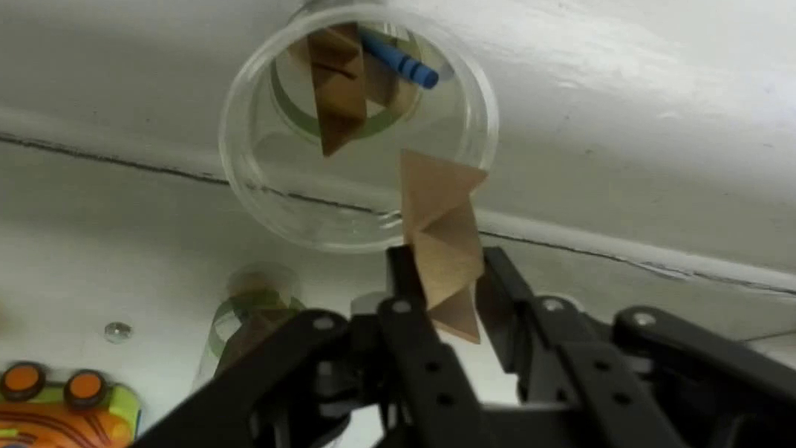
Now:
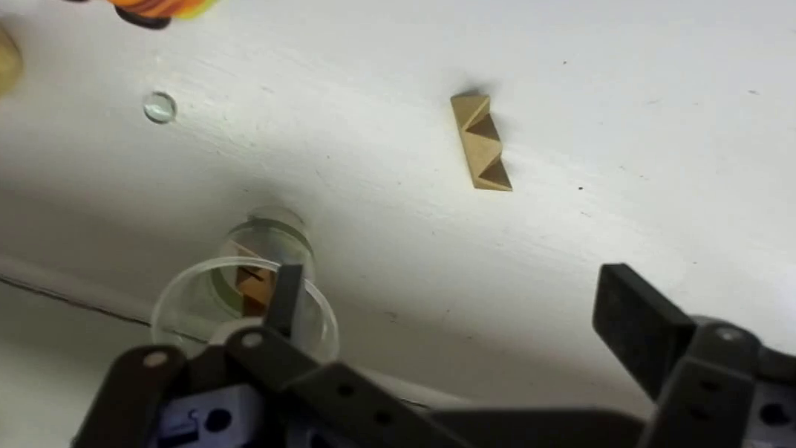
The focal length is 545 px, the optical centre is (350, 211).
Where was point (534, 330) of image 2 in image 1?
[670, 133]
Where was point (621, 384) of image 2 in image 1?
[760, 191]
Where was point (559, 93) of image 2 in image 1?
out of view
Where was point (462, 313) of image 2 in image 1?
[583, 120]
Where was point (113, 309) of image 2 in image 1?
[133, 160]
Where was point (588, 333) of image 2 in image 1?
[735, 130]
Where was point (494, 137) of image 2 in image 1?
out of view
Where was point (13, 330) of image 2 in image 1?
[5, 201]
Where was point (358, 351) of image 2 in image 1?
hidden
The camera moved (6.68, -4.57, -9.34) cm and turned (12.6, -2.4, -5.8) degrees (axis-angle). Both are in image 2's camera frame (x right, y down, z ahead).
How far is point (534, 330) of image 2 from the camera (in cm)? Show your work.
Match in image 1: (670, 133)
Lens distortion: small
With the camera's turn undone = (670, 133) rotated by (-12.6, 2.4, 5.8) degrees = (702, 288)
Shift in x = 702 - 534 = 168 px
Pixels from centre = 702 - 350 = 352 px
Depth = (focal length × move right - pixels from centre × move ahead) / shift = (545 × 6.68 - 352 × (-9.34)) / 168 = (3640.6 - (-3287.68)) / 168 = 6928.28 / 168 = 41.2 cm
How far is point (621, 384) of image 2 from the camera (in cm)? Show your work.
Match in image 1: (760, 191)
Lens distortion: small
With the camera's turn undone = (760, 191) rotated by (-12.6, 2.4, 5.8) degrees = (802, 359)
Shift in x = 802 - 621 = 181 px
Pixels from centre = 802 - 350 = 452 px
Depth = (focal length × move right - pixels from centre × move ahead) / shift = (545 × 6.68 - 452 × (-9.34)) / 181 = (3640.6 - (-4221.68)) / 181 = 7862.28 / 181 = 43.4 cm
